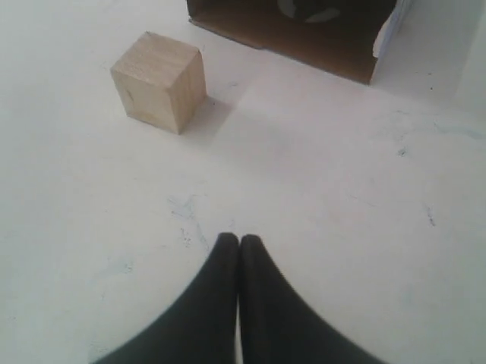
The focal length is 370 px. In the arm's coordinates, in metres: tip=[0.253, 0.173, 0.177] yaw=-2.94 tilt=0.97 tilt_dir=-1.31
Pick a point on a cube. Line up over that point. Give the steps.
Cube: pixel (159, 81)
Spot straight below the gripper: (258, 357)
Offset right in the picture ≈ -0.084 m
Offset up in the picture ≈ 0.221 m
Picture right, in the arm's axes = (cos(yaw), sin(yaw)) = (cos(-2.94), sin(-2.94)) = (-0.980, -0.200)
Picture up, in the arm's axes = (-sin(yaw), cos(yaw)) = (0.200, -0.980)
Move = offset right × picture right + offset up × picture up = -0.084 × (-0.980, -0.200) + 0.221 × (0.200, -0.980) = (0.127, -0.200) m
Target = tip + move = (0.253, 0.173) + (0.127, -0.200) = (0.380, -0.027) m
Distance to move = √(0.127² + (-0.200)²) = 0.237 m
Lined up before moving (within 0.02 m)? 0.237 ≥ 0.02, so no
